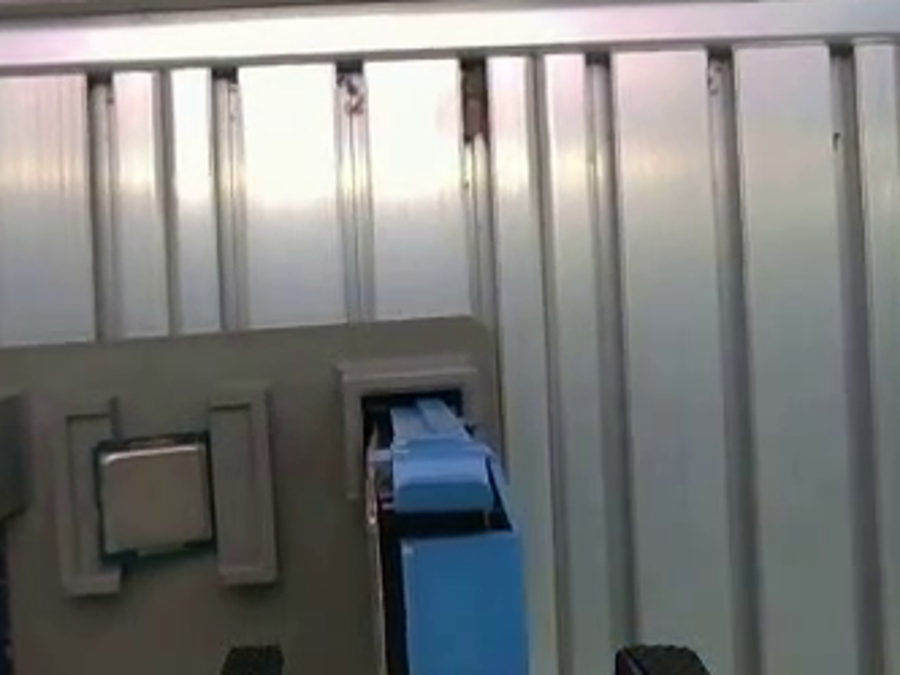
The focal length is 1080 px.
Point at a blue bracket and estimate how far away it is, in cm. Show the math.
Position in the image: (464, 630)
Opposite edges: (400, 552), (519, 537)
Size in the image = √((519 − 400)² + (552 − 537)²) = 120 px
True size ≈ 2.0 cm
Distance = focal length × true size / size in the image = 1080 × 2.0 / 120 = 18.0 cm
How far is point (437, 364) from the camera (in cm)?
31.7
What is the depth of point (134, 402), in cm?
33.1
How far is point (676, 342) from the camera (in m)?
0.347
